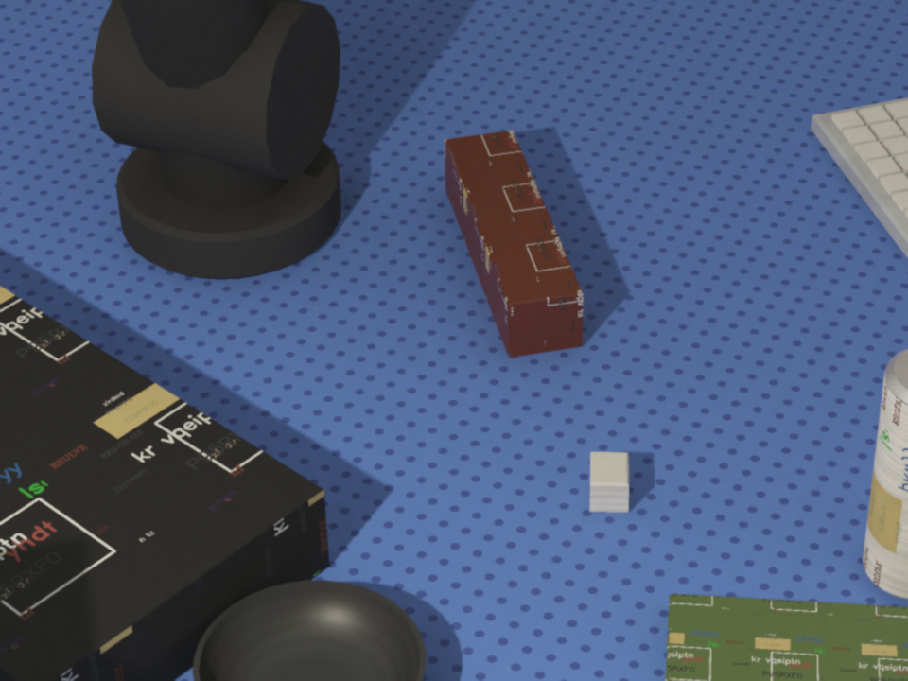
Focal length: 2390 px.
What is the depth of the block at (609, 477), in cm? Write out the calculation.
True span ≈ 3.2 cm
Endpoints: (609, 452), (609, 511)
Span in the image = 511 − 452 = 59 px
Distance = focal length × true span ÷ span in the image = 2390 × 3.2 ÷ 59 = 129.6 cm
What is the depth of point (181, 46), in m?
1.367
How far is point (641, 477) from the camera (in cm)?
131.4
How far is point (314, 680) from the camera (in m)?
1.194
